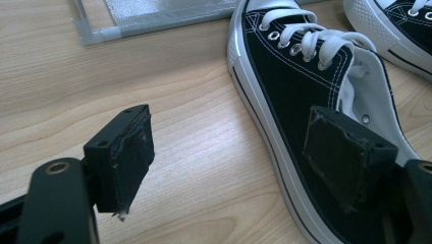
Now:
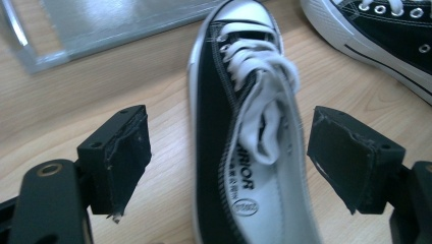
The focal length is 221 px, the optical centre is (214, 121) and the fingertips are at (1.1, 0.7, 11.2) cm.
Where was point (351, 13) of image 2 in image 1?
[399, 18]
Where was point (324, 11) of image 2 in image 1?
[369, 15]
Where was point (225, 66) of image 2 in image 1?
[285, 51]
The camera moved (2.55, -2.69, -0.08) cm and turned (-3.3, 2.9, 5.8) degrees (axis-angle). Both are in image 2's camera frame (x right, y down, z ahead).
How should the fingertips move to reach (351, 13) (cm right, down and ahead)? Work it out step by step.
Same point in image 1: (399, 18)
Lens distortion: small
With the camera's turn undone = (399, 18) rotated by (3.3, -2.9, -5.8) degrees = (374, -11)
Shift in y = -11 − 13 = -24 px
Pixels from centre = -11 − 121 = -132 px
Depth = (focal length × move down − pixels from centre × move ahead) / shift = (221 × (-2.69) − (-132) × (-0.08)) / (-24) = (-594.49 − 10.56) / (-24) = -605.05 / (-24) = 25.2 cm
Right of the camera ≈ 15.7 cm
Down from the camera ≈ -12.5 cm
Offset = (right, down, depth) − fingertips = (15.7, -12.5, 25.2) − (1.1, 0.7, 11.2) = (14.6, -13.2, 14.0) cm
Would closing now pinch that exact spot? no
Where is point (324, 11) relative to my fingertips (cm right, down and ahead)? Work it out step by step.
Same point in image 1: (369, 15)
Lens distortion: small
With the camera's turn undone = (369, 15) rotated by (3.3, -2.9, -5.8) degrees = (345, -12)
Shift in y = -12 − 11 = -23 px
Pixels from centre = -12 − 121 = -133 px
Depth = (focal length × move down − pixels from centre × move ahead) / shift = (221 × (-2.69) − (-133) × (-0.08)) / (-23) = (-594.49 − 10.64) / (-23) = -605.13 / (-23) = 26.3 cm
Right of the camera ≈ 13.2 cm
Down from the camera ≈ -13.2 cm
Offset = (right, down, depth) − fingertips = (13.2, -13.2, 26.3) − (1.1, 0.7, 11.2) = (12.1, -13.9, 15.1) cm
Would closing now pinch that exact spot? no
